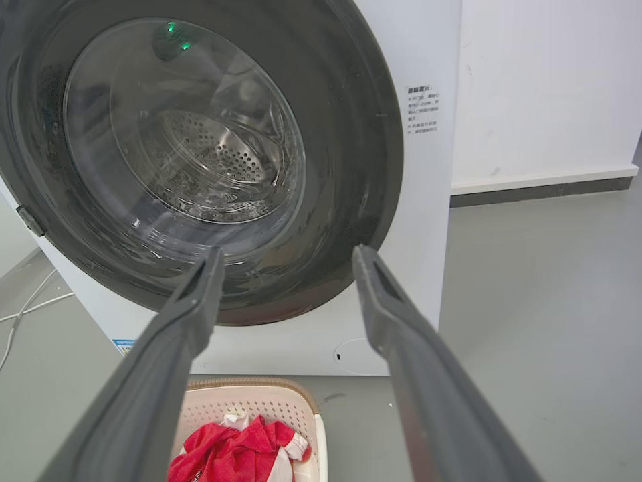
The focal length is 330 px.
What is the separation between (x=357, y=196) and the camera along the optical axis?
1.201 ft

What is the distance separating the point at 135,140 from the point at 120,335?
41.3 cm

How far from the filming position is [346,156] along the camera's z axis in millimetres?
344

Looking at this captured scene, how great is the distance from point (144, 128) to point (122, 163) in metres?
0.064

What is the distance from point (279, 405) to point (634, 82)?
3.650 ft

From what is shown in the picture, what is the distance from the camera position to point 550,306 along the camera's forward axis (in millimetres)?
744

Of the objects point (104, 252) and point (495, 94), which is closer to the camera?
point (104, 252)

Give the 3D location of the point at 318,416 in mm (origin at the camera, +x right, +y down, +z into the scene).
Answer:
(-4, 244, 464)

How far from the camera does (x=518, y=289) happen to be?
2.597 ft

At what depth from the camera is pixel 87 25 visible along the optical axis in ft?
0.990

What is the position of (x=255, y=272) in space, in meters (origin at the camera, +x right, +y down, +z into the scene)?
(-0.095, 0.045, 0.465)

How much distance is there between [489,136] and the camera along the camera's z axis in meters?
0.955

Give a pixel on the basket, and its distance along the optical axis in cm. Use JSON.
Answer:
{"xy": [285, 406], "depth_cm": 53.5}

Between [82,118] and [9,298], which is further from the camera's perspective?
[9,298]

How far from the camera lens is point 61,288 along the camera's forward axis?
108.0 centimetres

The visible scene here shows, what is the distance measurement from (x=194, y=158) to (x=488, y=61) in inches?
30.49

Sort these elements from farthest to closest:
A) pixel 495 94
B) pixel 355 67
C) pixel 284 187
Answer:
pixel 495 94 → pixel 284 187 → pixel 355 67

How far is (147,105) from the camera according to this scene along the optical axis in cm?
39.5
